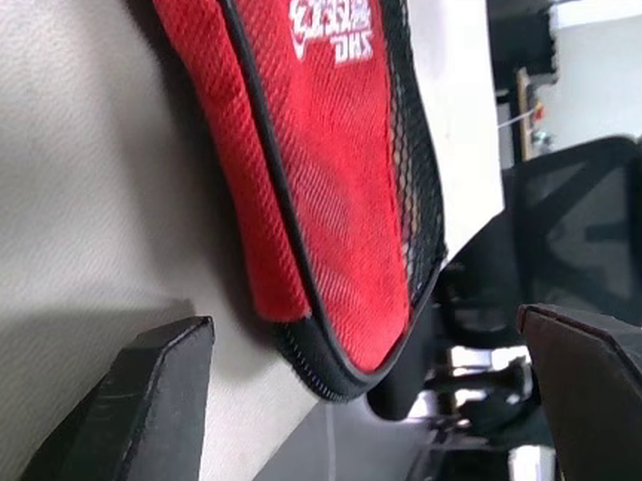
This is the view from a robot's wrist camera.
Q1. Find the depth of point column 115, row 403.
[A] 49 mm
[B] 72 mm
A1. B

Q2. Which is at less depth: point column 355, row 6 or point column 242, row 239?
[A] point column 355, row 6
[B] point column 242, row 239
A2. B

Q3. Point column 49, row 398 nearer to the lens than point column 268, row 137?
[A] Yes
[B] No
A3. A

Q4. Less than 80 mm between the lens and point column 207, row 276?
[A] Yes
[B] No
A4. B

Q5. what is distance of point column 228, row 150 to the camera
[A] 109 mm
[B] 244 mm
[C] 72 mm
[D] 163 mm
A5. A

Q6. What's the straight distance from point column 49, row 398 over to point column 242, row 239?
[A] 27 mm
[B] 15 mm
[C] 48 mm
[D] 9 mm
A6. C

